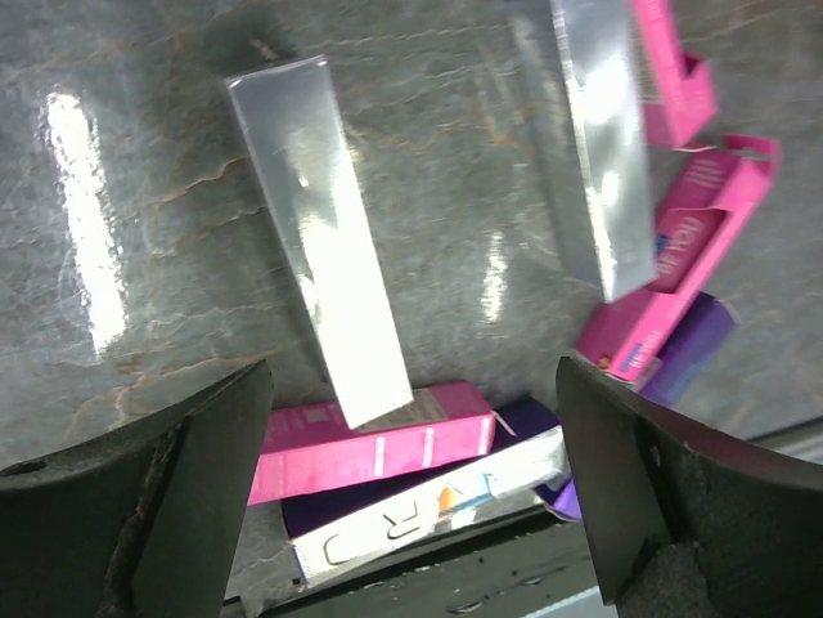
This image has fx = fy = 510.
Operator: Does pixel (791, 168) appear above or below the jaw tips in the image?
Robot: above
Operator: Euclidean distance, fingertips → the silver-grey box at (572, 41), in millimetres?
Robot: 170
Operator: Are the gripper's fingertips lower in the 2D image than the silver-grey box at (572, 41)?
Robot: yes
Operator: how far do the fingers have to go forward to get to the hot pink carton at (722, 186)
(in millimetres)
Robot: 180
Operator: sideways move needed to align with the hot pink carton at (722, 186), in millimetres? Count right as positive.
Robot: 193
